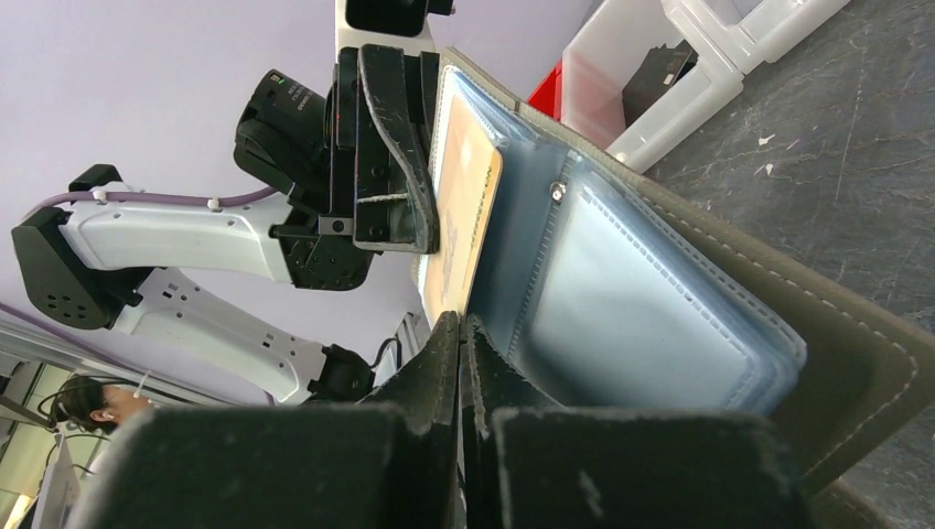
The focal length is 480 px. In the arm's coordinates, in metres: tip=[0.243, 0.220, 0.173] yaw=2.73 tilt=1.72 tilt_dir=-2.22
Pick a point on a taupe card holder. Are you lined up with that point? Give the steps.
Taupe card holder: pixel (864, 388)
Where the gripper would land if lowered straight down: (789, 481)
Error right in the picture: about 0.069 m
Error up in the picture: about -0.063 m (as if seen from straight overhead; perspective puts the point's pixel above the landing spot)
Picture right, in the arm's axes = (cos(yaw), sin(yaw)) = (cos(2.73), sin(2.73)) = (-0.916, 0.400)
Picture up, in the arm's axes = (-sin(yaw), cos(yaw)) = (-0.400, -0.916)
Move = error right * picture right + error up * picture up = 0.069 * (-0.916, 0.400) + (-0.063) * (-0.400, -0.916) = (-0.038, 0.085) m
New position = tip + move = (0.243, 0.220) + (-0.038, 0.085) = (0.205, 0.305) m
Length of the move = sqrt((-0.038)^2 + 0.085^2) = 0.093 m
Lined up (within 0.02 m)? 0.093 >= 0.02, so no
